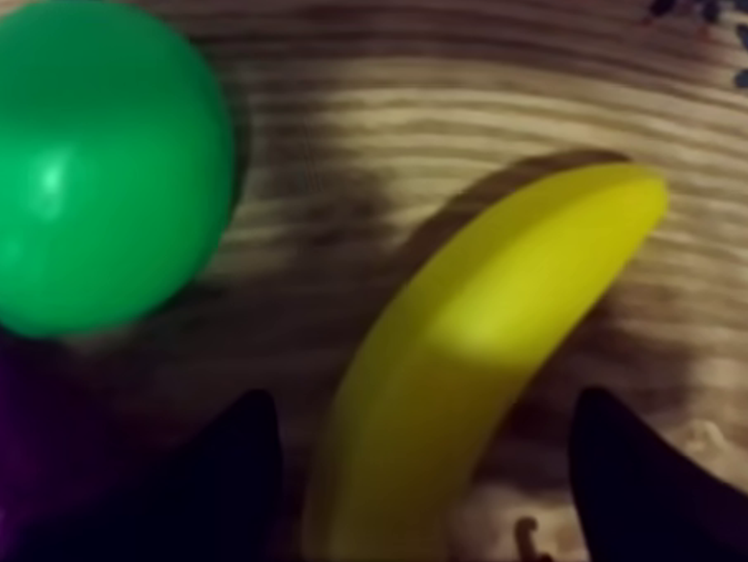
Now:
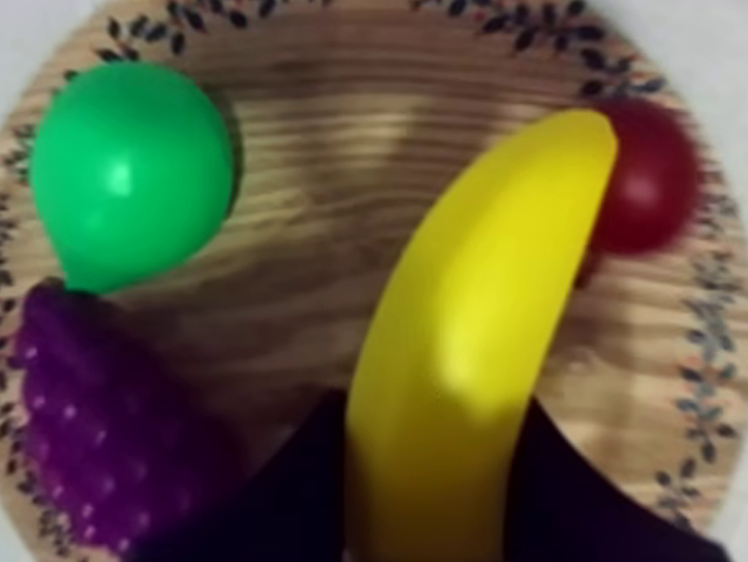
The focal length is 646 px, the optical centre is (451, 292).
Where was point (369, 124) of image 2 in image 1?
[438, 104]
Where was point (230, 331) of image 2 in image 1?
[224, 391]
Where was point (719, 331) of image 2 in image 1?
out of view
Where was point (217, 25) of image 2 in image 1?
out of view
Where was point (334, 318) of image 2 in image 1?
hidden
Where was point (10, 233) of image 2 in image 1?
out of view
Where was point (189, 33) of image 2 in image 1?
out of view
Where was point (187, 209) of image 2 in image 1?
[159, 232]
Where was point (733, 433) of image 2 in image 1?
out of view
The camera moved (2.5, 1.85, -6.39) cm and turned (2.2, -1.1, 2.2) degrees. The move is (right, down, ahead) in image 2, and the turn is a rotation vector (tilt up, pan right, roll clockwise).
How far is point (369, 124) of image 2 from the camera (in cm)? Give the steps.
Same point in image 1: (438, 104)
Lens distortion: small
Without the rotation = (438, 104) rotated by (-2.2, 1.1, -2.2) degrees = (444, 131)
Parallax in x = 444 - 369 = 75 px
Pixels from centre = 444 - 451 = -7 px
Depth = (focal length · move right - pixels from centre · move ahead) / parallax = (646 · 2.5 - (-7) · (-6.39)) / 75 = (1615 - 44.73) / 75 = 1570.27 / 75 = 20.9 cm
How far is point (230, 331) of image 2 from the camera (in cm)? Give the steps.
Same point in image 1: (224, 391)
Lens distortion: too large to triangulate
Depth ≈ 21.2 cm
